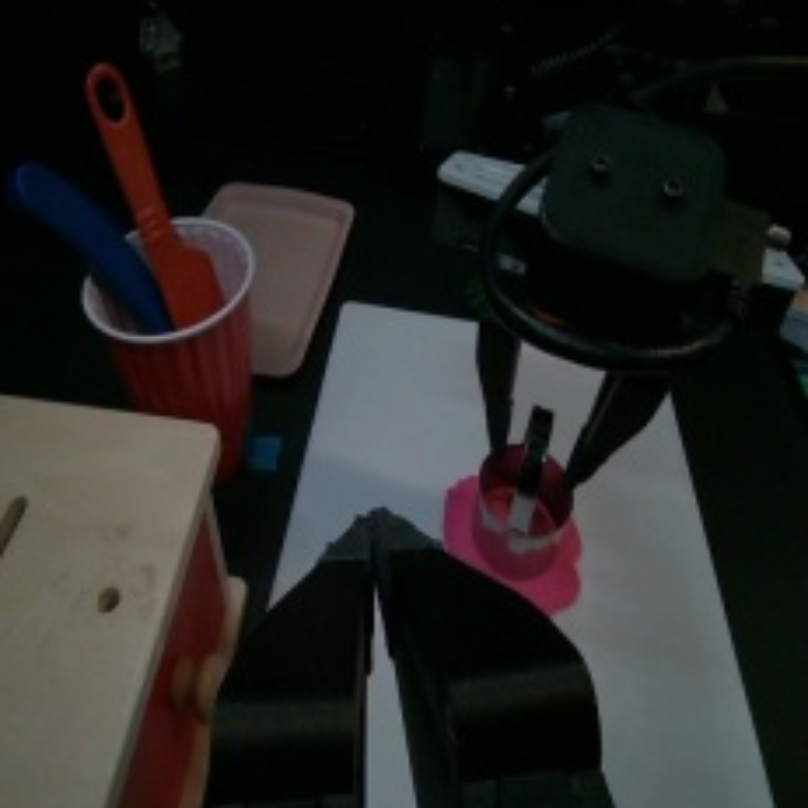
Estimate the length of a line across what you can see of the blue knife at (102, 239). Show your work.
Real size ≈ 2.6 cm
Edge pixels: (84, 258), (117, 226)
Size in the image = √((117 − 84)² + (258 − 226)²) = 46 px
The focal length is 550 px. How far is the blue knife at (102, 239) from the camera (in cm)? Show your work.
Depth = focal length × real size ÷ size in the image = 550 × 2.6 ÷ 46 = 31.1 cm
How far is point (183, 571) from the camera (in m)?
0.21
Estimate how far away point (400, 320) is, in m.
0.46
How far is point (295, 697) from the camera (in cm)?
7.3
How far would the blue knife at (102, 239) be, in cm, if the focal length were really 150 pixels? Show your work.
Depth = focal length × real size ÷ size in the image = 150 × 2.6 ÷ 46 = 8.5 cm
